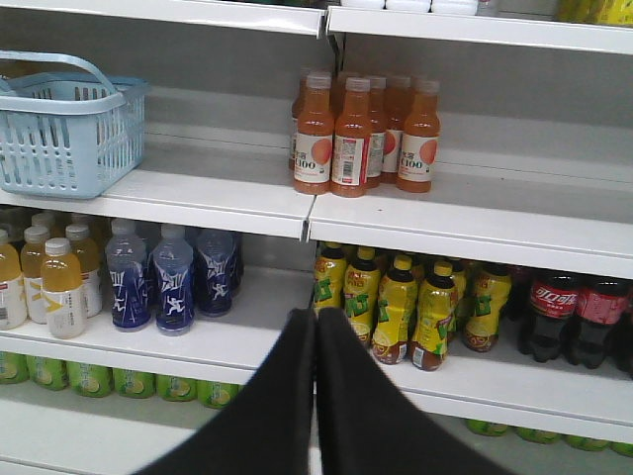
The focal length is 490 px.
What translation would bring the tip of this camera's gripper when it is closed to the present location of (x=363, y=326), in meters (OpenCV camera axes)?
(0.091, 0.162, 0.792)

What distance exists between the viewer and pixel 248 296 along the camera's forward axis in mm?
1085

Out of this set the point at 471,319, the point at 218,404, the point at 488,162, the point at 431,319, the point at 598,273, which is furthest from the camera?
the point at 218,404

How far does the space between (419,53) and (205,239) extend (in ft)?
1.826

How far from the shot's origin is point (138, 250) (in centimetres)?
90.1

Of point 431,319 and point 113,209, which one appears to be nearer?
point 113,209

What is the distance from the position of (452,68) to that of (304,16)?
17.29 inches

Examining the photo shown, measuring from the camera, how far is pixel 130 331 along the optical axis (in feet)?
3.091

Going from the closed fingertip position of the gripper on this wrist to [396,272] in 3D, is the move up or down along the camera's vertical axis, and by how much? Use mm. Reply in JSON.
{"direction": "down", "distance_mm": 57}

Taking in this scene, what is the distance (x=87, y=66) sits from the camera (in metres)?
0.685

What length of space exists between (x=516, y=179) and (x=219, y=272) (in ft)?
2.097

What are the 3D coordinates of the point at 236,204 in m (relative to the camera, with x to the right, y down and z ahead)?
(-0.125, -0.030, 0.787)

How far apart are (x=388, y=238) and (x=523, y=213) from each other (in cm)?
26.6

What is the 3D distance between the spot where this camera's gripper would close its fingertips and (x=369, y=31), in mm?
581

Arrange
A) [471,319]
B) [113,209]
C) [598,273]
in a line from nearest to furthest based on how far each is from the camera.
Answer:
1. [598,273]
2. [113,209]
3. [471,319]

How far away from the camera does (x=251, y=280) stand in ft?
3.748

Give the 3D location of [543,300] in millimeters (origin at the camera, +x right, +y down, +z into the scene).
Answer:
(418, 142, 900)

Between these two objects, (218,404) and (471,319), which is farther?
(218,404)

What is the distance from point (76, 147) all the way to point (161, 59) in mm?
402

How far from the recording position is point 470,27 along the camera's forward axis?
0.610 m

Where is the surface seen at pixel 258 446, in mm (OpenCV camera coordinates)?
(-7, 29, 64)

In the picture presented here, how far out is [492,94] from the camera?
974 millimetres

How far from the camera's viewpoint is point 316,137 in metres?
0.812

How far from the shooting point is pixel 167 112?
1074 millimetres

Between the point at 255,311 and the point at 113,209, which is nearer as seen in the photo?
the point at 113,209

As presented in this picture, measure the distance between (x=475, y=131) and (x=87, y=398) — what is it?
1.030m

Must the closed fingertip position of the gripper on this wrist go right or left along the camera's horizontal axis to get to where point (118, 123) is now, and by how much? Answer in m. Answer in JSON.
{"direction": "left", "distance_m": 0.315}
